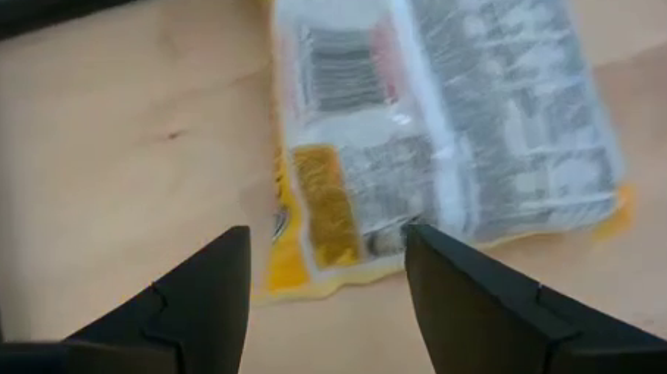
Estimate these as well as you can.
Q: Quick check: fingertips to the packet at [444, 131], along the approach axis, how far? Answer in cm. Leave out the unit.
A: 3.5
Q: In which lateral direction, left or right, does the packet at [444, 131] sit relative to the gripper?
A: right
